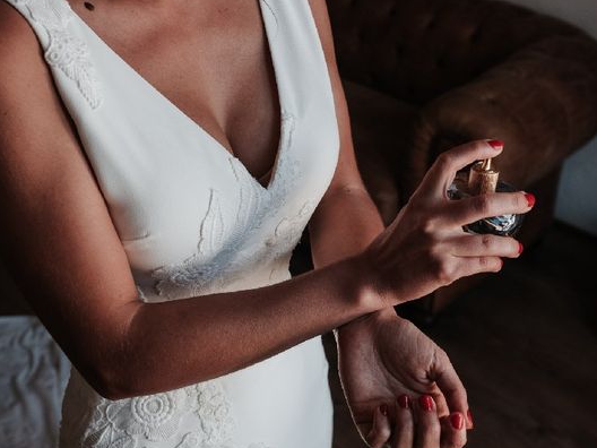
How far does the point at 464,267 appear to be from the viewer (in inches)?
27.8

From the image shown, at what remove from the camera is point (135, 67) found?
3.30 ft

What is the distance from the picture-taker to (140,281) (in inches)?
40.2

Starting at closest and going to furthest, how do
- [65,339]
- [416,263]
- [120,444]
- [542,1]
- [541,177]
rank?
[416,263] < [65,339] < [120,444] < [541,177] < [542,1]

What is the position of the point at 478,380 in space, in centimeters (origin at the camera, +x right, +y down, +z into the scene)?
(58, 50, 247)

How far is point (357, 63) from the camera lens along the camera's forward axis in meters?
3.35

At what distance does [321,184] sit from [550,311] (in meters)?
1.90

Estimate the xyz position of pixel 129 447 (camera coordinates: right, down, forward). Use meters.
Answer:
(-0.23, 0.30, 1.06)

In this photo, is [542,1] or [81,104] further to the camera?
[542,1]

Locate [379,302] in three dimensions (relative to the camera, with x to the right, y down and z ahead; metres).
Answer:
(0.08, 0.08, 0.77)

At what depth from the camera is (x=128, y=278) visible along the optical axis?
858 mm

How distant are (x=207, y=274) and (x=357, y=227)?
233mm

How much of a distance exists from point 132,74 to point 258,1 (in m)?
0.28

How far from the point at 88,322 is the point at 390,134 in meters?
2.12

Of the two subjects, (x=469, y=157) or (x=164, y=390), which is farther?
(x=164, y=390)

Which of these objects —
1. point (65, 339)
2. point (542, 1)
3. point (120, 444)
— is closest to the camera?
point (65, 339)

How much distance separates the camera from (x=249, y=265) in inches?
43.8

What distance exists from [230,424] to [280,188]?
13.3 inches

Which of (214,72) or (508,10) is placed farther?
(508,10)

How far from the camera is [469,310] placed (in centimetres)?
278

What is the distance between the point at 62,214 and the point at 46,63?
166 mm

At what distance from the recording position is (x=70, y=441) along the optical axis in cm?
112

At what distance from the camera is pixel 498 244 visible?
698 mm
